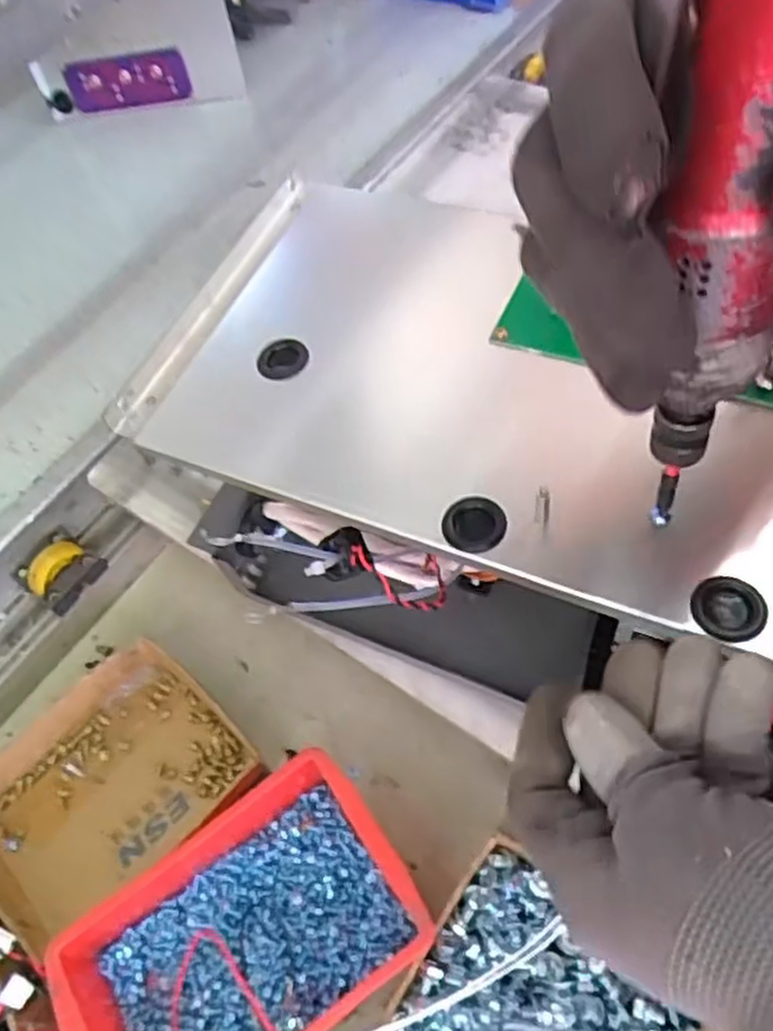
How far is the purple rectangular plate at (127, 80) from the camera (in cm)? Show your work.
Edges: (68, 89), (187, 71)
True span ≈ 13.3 cm
Span in pixels = √((187 − 68)² + (89 − 71)²) = 120 px
Focal length ≈ 760 px
Depth = focal length × true span / span in pixels = 760 × 13.3 / 120 = 84.2 cm
